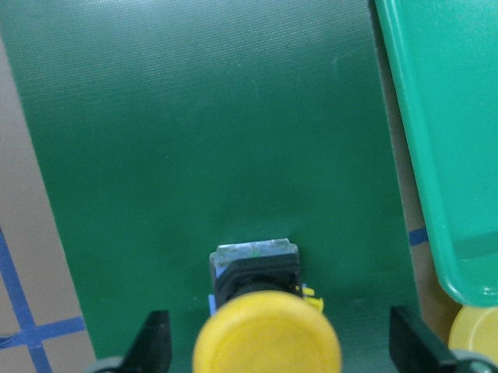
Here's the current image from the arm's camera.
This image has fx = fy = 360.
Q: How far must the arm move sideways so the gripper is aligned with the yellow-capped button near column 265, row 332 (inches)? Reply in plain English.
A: Roughly 0.3 inches left.
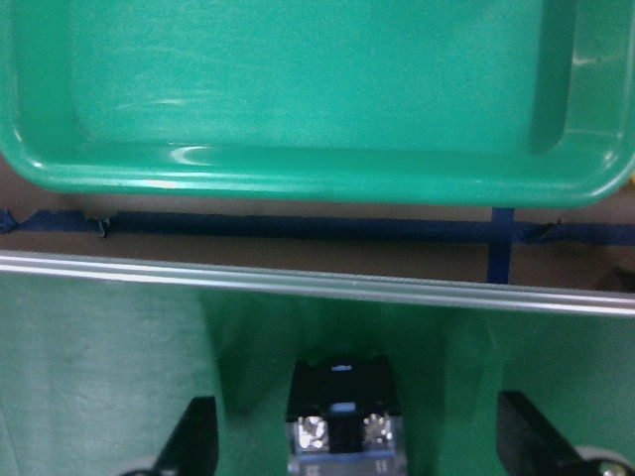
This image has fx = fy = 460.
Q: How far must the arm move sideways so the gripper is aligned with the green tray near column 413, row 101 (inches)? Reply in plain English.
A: Roughly 1.1 inches right.
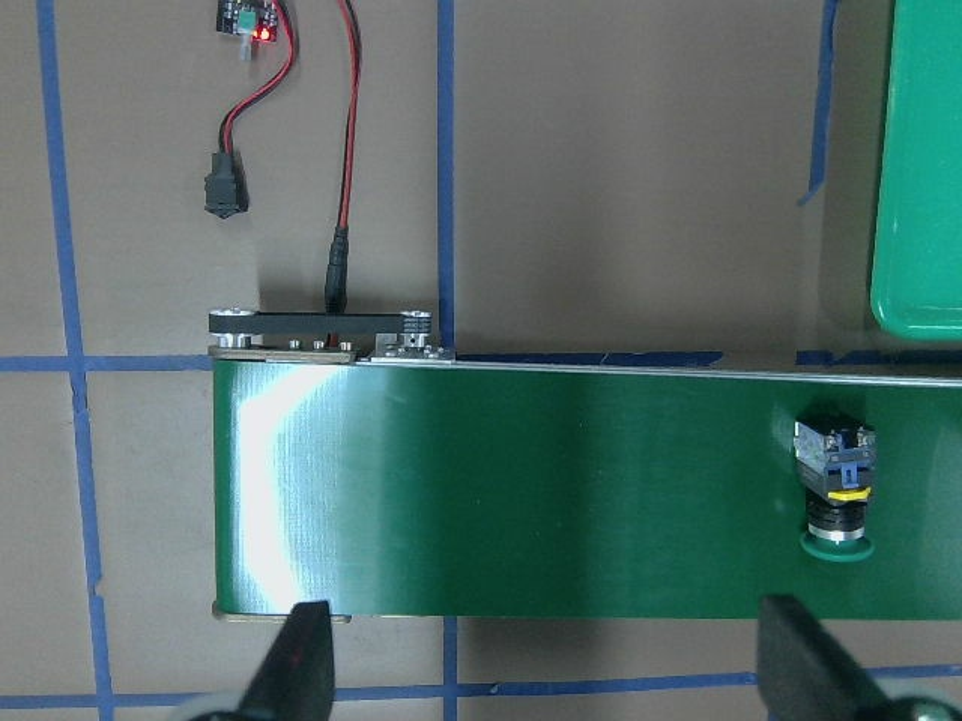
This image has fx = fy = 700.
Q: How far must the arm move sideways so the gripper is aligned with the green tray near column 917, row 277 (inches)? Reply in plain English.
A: Roughly 10.9 inches right.
